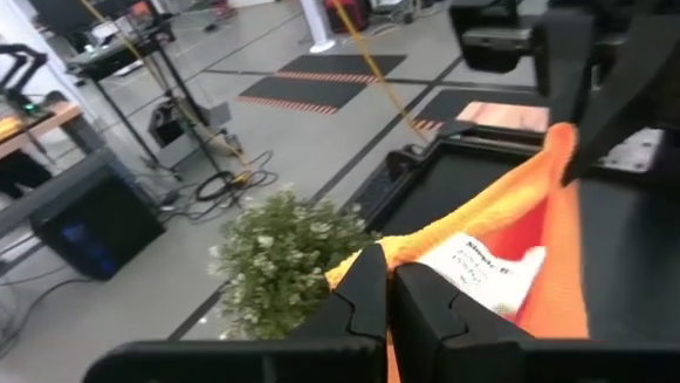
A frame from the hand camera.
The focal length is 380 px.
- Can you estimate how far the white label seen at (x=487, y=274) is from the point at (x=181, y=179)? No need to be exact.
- about 10 feet
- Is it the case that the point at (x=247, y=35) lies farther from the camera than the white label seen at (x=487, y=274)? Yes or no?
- yes
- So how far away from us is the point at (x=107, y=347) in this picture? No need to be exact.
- about 6 feet
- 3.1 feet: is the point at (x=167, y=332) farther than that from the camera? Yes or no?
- yes
